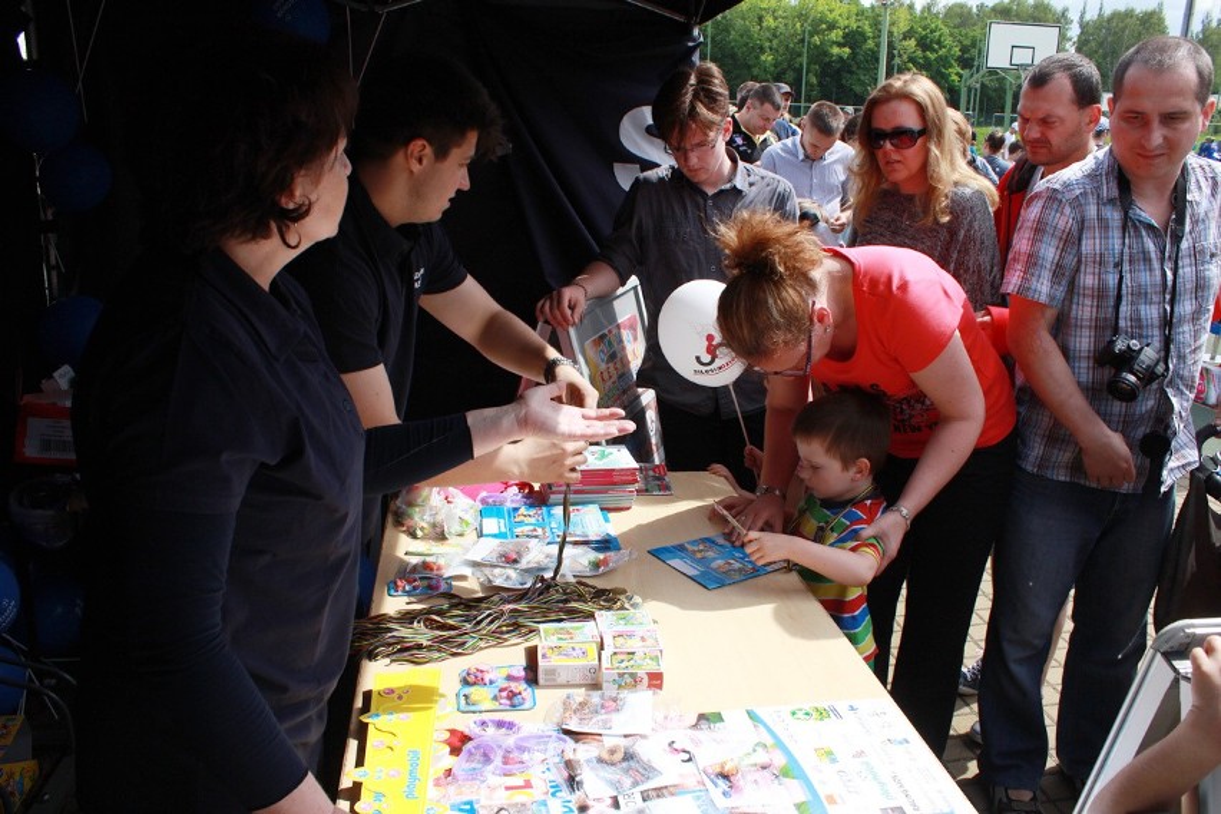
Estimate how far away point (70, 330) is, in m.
3.02
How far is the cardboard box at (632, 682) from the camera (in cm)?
163.1
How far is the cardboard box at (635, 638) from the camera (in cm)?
170.7
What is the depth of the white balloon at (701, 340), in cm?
276.8
